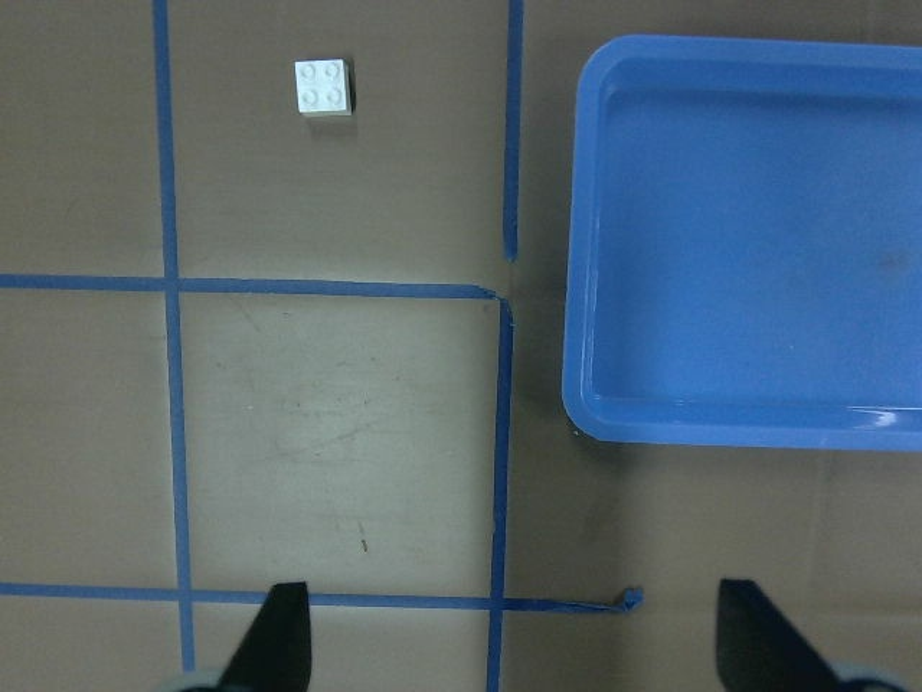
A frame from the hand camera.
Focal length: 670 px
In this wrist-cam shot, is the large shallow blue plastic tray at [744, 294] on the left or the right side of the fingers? right
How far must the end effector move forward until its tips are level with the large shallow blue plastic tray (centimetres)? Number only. 32.7
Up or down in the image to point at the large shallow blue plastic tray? up
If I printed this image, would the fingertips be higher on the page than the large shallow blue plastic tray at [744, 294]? no
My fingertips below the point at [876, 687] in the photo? no
